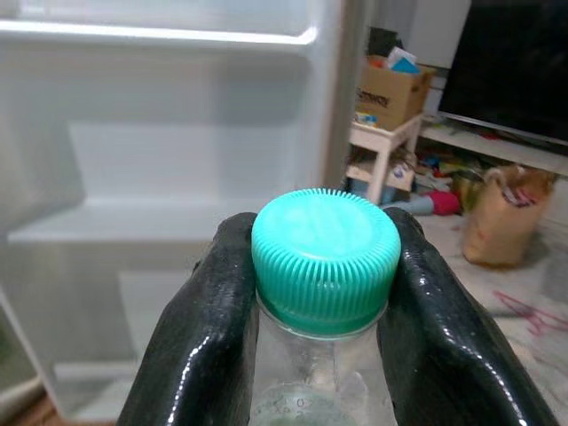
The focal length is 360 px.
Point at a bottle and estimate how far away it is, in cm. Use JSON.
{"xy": [326, 246], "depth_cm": 7.0}
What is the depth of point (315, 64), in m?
0.325
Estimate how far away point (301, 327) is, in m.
0.072
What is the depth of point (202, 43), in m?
0.306
